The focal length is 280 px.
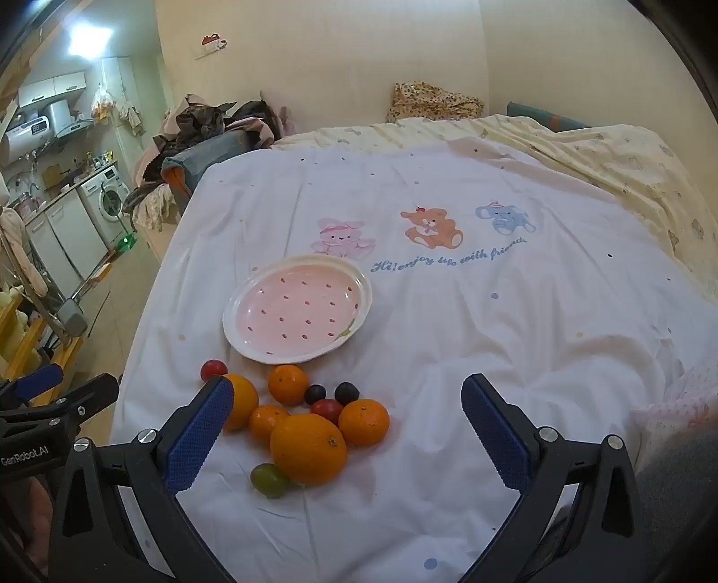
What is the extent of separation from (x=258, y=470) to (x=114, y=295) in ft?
6.47

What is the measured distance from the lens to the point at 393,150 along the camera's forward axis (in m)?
0.89

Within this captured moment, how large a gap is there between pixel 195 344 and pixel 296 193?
1.485 ft

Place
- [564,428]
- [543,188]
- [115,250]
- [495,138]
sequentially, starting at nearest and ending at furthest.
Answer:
[564,428] < [543,188] < [495,138] < [115,250]

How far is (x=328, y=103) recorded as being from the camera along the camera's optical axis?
4.526 ft

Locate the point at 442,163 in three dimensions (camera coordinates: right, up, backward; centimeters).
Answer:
(27.6, 39.3, -70.9)

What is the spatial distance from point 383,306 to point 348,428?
17.3 centimetres

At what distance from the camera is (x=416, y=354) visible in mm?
291

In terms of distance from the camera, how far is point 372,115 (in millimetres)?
1463

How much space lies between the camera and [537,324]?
0.28 meters

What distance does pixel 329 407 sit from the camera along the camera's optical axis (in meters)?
0.24

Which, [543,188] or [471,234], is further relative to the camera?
[543,188]

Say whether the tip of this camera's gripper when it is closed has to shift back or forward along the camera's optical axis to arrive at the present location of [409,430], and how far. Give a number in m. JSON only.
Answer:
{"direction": "forward", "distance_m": 0.090}

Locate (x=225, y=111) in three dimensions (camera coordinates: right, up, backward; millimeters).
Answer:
(-686, 1044, -1174)

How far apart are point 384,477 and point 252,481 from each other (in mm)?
108

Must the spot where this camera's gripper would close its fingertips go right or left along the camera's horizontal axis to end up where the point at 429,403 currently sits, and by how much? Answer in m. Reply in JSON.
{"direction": "right", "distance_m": 0.076}

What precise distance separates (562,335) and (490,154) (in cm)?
70.8

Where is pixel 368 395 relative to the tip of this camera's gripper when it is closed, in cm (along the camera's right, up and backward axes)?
(1.9, -6.0, -13.5)

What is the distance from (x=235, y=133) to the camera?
820 mm

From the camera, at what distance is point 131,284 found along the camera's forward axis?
1.47 m

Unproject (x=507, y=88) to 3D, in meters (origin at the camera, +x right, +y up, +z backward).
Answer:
(1.040, 1.371, -1.180)

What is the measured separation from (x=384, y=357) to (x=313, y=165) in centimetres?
61.1

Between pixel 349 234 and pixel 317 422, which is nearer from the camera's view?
pixel 317 422

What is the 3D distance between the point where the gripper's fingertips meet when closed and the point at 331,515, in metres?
0.14

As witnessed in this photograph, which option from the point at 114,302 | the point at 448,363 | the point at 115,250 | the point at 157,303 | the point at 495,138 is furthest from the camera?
the point at 115,250

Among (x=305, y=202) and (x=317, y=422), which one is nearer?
(x=317, y=422)

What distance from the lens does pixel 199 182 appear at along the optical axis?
56.5 centimetres
